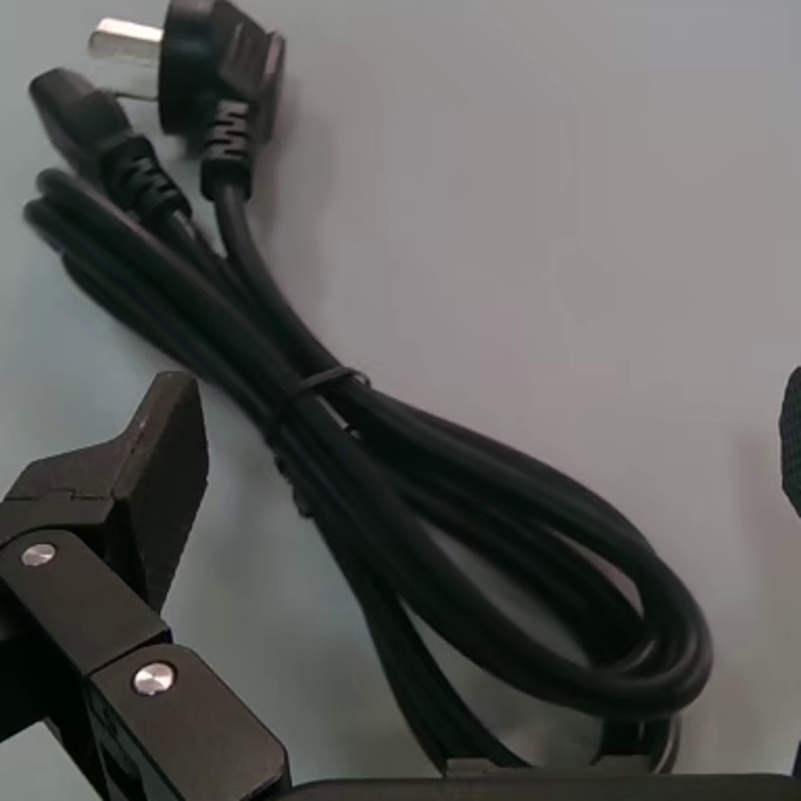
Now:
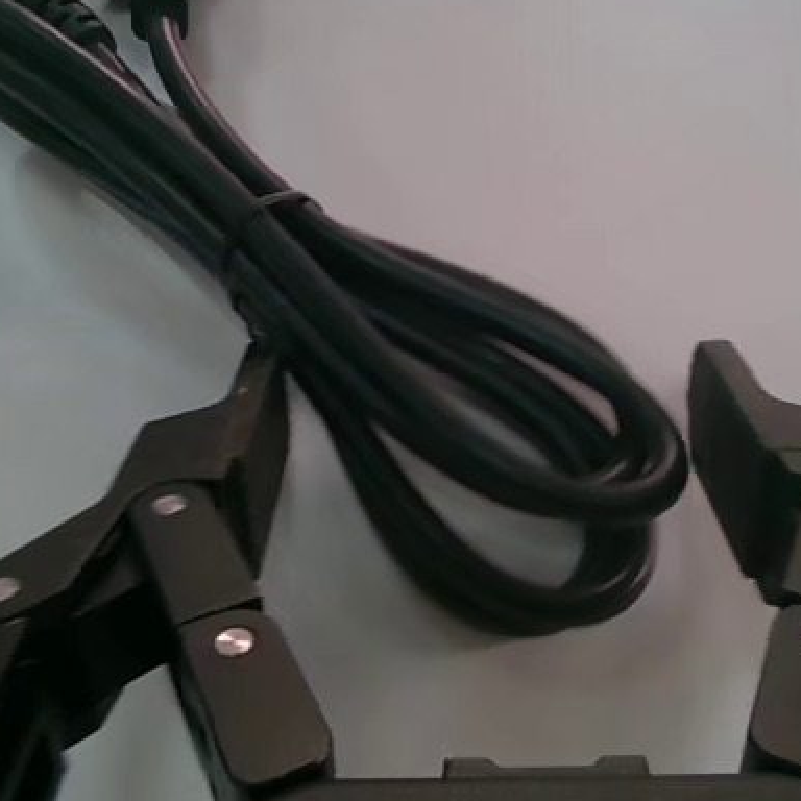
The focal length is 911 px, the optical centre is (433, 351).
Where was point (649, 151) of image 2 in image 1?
[699, 222]
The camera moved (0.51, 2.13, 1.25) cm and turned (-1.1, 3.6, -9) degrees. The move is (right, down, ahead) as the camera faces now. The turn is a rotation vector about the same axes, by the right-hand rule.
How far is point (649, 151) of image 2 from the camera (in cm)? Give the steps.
Match in image 1: (699, 222)
Lens distortion: small
Without the rotation = (699, 222) rotated by (1.1, -3.6, 9) degrees = (657, 245)
Parallax in y = 245 - 151 = 94 px
Pixels from centre = 245 - 351 = -106 px
Depth = (focal length * move down - pixels from centre * move ahead) / parallax = (911 * 2.13 - (-106) * 1.25) / 94 = (1940.43 - (-132.5)) / 94 = 2072.93 / 94 = 22.1 cm
